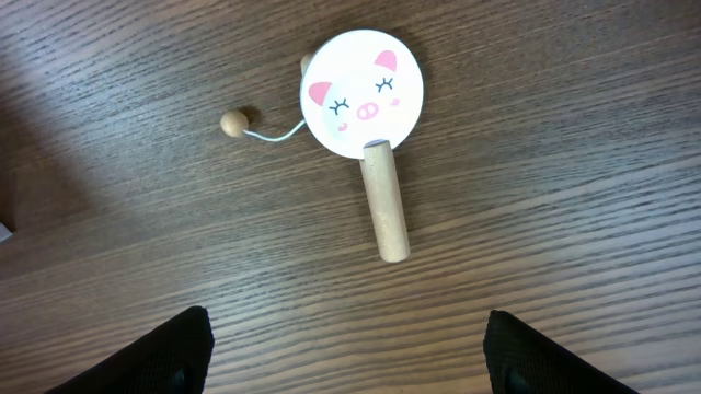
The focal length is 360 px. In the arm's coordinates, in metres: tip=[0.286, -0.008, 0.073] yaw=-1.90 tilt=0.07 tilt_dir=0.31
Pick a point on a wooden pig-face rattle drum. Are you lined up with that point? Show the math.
Wooden pig-face rattle drum: pixel (362, 93)
Spot straight below the gripper: (355, 202)
Offset right in the image ≈ 0.003 m
Offset up in the image ≈ 0.053 m
Image right, in the arm's axes = (cos(yaw), sin(yaw)) = (cos(-1.90), sin(-1.90)) = (-0.323, -0.946)
Image up, in the arm's axes = (-sin(yaw), cos(yaw)) = (0.946, -0.323)
Move = offset right × image right + offset up × image up = 0.003 × (-0.323, -0.946) + 0.053 × (0.946, -0.323) = (0.049, -0.020) m
New position = tip + move = (0.286, -0.008) + (0.049, -0.020) = (0.335, -0.028) m
Length of the move = √(0.049² + (-0.020)²) = 0.053 m
Lined up (within 0.02 m)? 0.053 ≥ 0.02, so no
